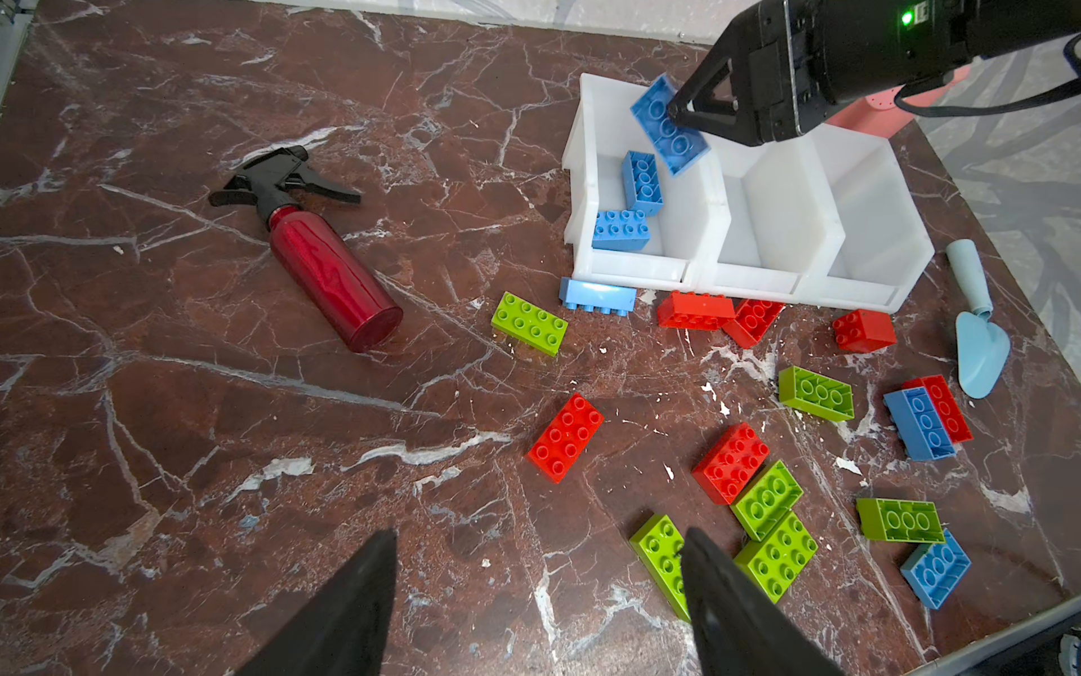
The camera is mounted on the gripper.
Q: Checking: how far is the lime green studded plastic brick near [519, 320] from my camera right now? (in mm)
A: 333mm
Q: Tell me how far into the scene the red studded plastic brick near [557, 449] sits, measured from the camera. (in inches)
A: 11.7in
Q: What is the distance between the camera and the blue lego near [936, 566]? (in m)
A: 0.340m
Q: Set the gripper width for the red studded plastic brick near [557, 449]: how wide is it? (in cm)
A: 3.3cm
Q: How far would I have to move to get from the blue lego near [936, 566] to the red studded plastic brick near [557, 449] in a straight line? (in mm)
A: 363mm
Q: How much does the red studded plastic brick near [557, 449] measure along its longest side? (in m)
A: 0.063m
